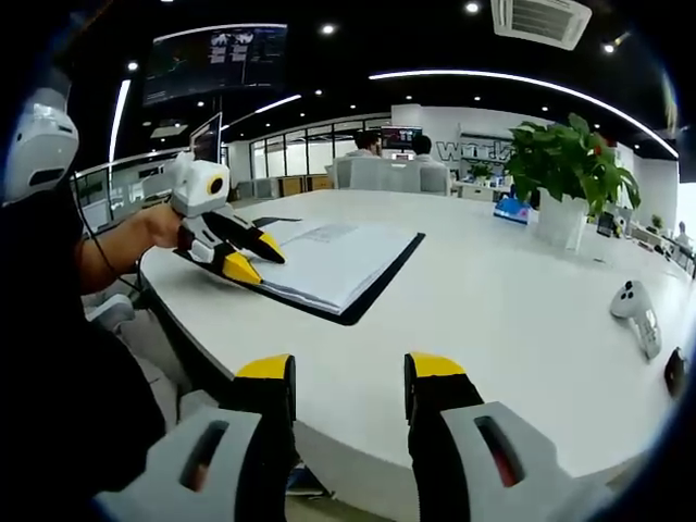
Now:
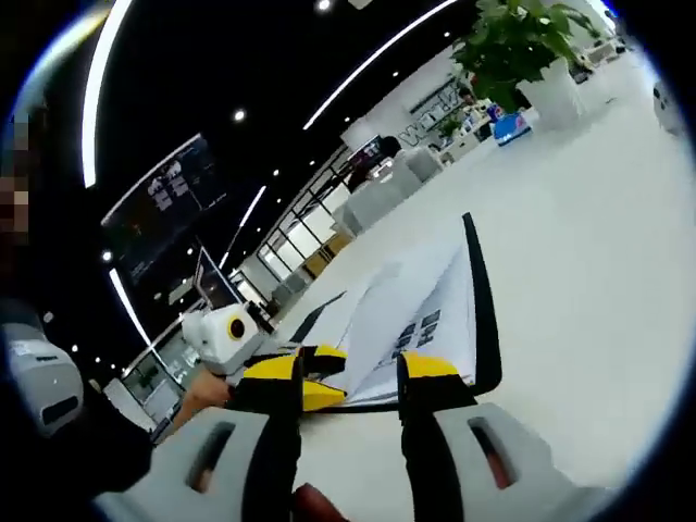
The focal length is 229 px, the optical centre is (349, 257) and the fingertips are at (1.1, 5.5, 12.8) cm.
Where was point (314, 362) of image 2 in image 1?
[255, 243]
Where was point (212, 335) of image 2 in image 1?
[194, 179]
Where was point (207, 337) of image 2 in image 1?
[189, 179]
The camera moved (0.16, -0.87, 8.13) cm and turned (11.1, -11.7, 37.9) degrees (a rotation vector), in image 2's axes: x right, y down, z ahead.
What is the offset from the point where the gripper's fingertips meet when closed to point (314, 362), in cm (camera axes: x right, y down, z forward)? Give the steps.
Match in image 1: (255, 243)
Lens distortion: too large to triangulate
Estimated depth ≈ 23.6 cm
Right of the camera ≈ -3.9 cm
Down from the camera ≈ 11.9 cm
From the fingertips = (right, down, depth) - fingertips = (-3.9, 11.9, 23.6) - (1.1, 5.5, 12.8) = (-5.0, 6.4, 10.8) cm
Would the fingertips close on that exact spot? no
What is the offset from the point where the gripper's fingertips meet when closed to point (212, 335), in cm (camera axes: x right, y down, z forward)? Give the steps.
Match in image 1: (194, 179)
Lens distortion: too large to triangulate
Estimated depth ≈ 18.9 cm
Right of the camera ≈ -13.6 cm
Down from the camera ≈ 7.8 cm
From the fingertips = (right, down, depth) - fingertips = (-13.6, 7.8, 18.9) - (1.1, 5.5, 12.8) = (-14.7, 2.3, 6.1) cm
Would the fingertips close on that exact spot? no
